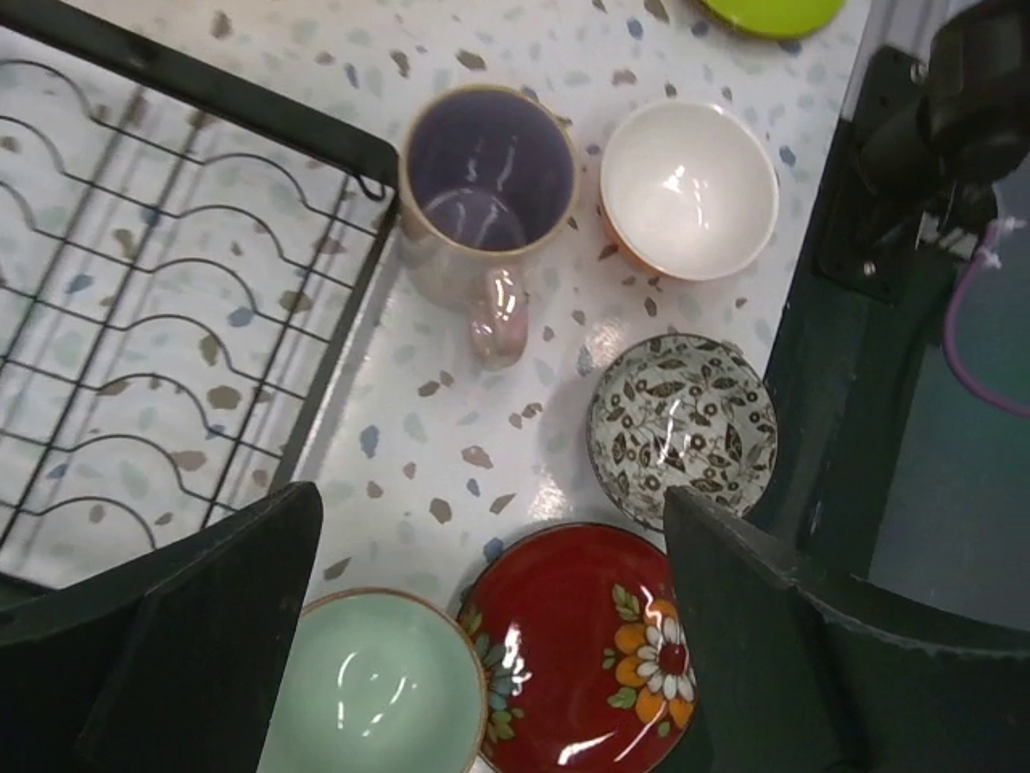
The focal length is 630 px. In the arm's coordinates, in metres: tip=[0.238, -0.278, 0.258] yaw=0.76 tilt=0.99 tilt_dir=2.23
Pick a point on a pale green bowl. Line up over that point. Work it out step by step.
Pale green bowl: at (383, 685)
Spot straight below the gripper: (447, 485)
Offset right in the picture ≈ -0.035 m
Offset up in the picture ≈ -0.112 m
Picture right, in the arm's axes = (cos(yaw), sin(yaw)) = (cos(0.76), sin(0.76)) = (0.725, 0.689)
Picture up, in the arm's axes = (-sin(yaw), cos(yaw)) = (-0.689, 0.725)
Move = offset right × picture right + offset up × picture up = -0.035 × (0.725, 0.689) + (-0.112) × (-0.689, 0.725) = (0.052, -0.105) m
New position = tip + move = (0.238, -0.278) + (0.052, -0.105) = (0.290, -0.383) m
Length of the move = √(0.052² + (-0.105)²) = 0.117 m
Lined up before the move (within 0.02 m)? 0.117 ≥ 0.02, so no
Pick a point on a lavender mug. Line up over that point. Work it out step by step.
Lavender mug: at (488, 160)
Spot straight below the gripper: (447, 485)
Offset right in the picture ≈ 0.016 m
Offset up in the picture ≈ 0.179 m
Picture right, in the arm's axes = (cos(yaw), sin(yaw)) = (cos(0.76), sin(0.76)) = (0.725, 0.689)
Picture up, in the arm's axes = (-sin(yaw), cos(yaw)) = (-0.689, 0.725)
Move = offset right × picture right + offset up × picture up = 0.016 × (0.725, 0.689) + 0.179 × (-0.689, 0.725) = (-0.112, 0.141) m
New position = tip + move = (0.238, -0.278) + (-0.112, 0.141) = (0.126, -0.137) m
Length of the move = √((-0.112)² + 0.141²) = 0.180 m
Lined up before the move (within 0.02 m)? 0.180 ≥ 0.02, so no
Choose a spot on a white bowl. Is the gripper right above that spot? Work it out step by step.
White bowl: at (688, 177)
Spot straight below the gripper: (447, 485)
Offset right in the picture ≈ 0.163 m
Offset up in the picture ≈ 0.214 m
Picture right, in the arm's axes = (cos(yaw), sin(yaw)) = (cos(0.76), sin(0.76)) = (0.725, 0.689)
Picture up, in the arm's axes = (-sin(yaw), cos(yaw)) = (-0.689, 0.725)
Move = offset right × picture right + offset up × picture up = 0.163 × (0.725, 0.689) + 0.214 × (-0.689, 0.725) = (-0.029, 0.267) m
New position = tip + move = (0.238, -0.278) + (-0.029, 0.267) = (0.209, -0.011) m
Length of the move = √((-0.029)² + 0.267²) = 0.269 m
Lined up (within 0.02 m)? 0.269 ≥ 0.02, so no
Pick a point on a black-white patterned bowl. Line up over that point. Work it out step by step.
Black-white patterned bowl: at (681, 414)
Spot straight below the gripper: (447, 485)
Offset right in the picture ≈ 0.151 m
Offset up in the picture ≈ 0.046 m
Picture right, in the arm's axes = (cos(yaw), sin(yaw)) = (cos(0.76), sin(0.76)) = (0.725, 0.689)
Picture up, in the arm's axes = (-sin(yaw), cos(yaw)) = (-0.689, 0.725)
Move = offset right × picture right + offset up × picture up = 0.151 × (0.725, 0.689) + 0.046 × (-0.689, 0.725) = (0.078, 0.137) m
New position = tip + move = (0.238, -0.278) + (0.078, 0.137) = (0.316, -0.141) m
Length of the move = √(0.078² + 0.137²) = 0.158 m
Lined up before the move (within 0.02 m)? 0.158 ≥ 0.02, so no
